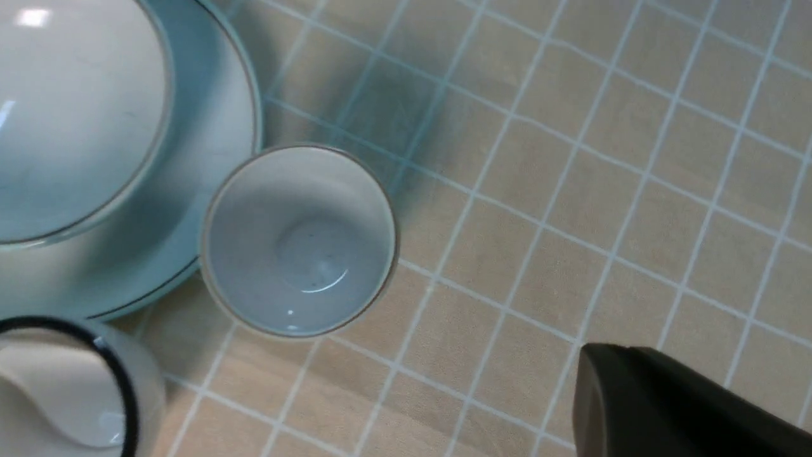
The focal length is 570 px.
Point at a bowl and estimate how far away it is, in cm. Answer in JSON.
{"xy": [300, 240], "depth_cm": 28.0}
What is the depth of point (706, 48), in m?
0.320
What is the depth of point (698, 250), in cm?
29.9
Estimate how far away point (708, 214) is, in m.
0.303
